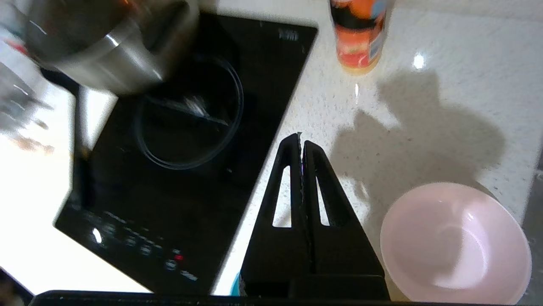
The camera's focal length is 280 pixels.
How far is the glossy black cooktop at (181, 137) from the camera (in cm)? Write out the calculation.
Real span ~ 40.7 cm
Edges: (126, 274), (231, 17)
Span in pixels = sqrt((231 - 126)**2 + (274 - 17)**2) = 278 px
Distance = focal length * real span / span in pixels = 280 * 40.7 / 278 = 41.0 cm
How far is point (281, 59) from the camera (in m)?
0.39
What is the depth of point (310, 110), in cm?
36.6
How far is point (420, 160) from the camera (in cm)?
31.7
